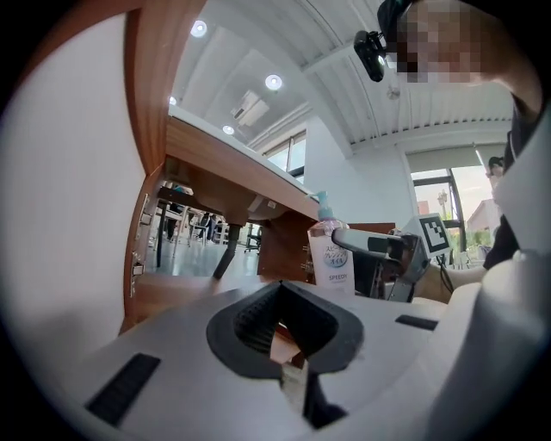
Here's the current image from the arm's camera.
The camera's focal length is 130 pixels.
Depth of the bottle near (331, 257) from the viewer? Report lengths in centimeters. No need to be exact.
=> About 18 cm from the camera.
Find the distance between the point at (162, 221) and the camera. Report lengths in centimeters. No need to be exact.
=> Looks like 64 cm.
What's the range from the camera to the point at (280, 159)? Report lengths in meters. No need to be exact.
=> The depth is 4.79 m.
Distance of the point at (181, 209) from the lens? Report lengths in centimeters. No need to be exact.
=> I'd estimate 210 cm.
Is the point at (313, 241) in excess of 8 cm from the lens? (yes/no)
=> yes
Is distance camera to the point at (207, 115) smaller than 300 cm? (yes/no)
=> no
